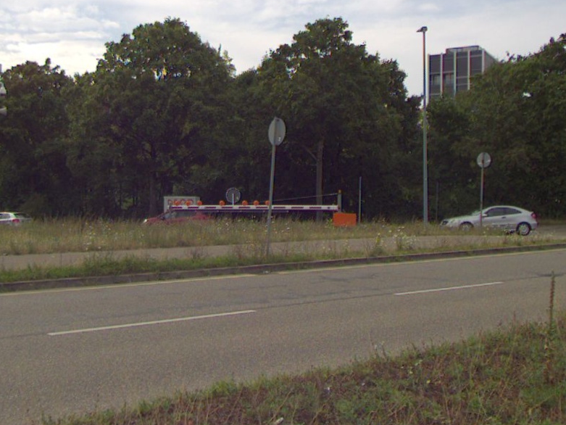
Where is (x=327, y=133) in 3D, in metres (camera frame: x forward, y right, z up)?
(42.84, 2.46, 4.50)

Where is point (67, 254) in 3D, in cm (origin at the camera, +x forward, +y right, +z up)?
(1470, -456, -88)

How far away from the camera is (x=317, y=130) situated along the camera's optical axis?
42292mm

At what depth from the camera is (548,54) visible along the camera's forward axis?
51513 mm

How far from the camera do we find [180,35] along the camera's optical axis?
42303 millimetres

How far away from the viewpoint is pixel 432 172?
1879 inches

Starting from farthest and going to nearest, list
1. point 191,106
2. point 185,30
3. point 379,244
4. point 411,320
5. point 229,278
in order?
point 185,30, point 191,106, point 379,244, point 229,278, point 411,320

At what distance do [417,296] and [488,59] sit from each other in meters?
41.5

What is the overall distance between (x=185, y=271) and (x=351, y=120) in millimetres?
34157

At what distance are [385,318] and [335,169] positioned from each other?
4047cm

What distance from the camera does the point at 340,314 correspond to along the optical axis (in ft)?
28.9

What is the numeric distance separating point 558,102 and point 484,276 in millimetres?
34846

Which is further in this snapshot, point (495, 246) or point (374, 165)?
point (374, 165)

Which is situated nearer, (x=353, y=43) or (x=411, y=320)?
(x=411, y=320)

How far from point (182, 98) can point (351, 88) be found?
10.5 meters

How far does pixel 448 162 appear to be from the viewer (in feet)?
161

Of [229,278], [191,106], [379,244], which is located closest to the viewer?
[229,278]

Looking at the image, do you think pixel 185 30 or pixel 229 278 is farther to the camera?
pixel 185 30

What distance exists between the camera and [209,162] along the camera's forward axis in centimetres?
5421

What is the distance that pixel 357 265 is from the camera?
15338 millimetres

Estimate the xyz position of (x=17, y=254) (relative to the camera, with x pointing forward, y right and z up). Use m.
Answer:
(14.57, -5.65, -0.87)

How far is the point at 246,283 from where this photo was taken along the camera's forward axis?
1203 centimetres

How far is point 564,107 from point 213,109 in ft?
71.5
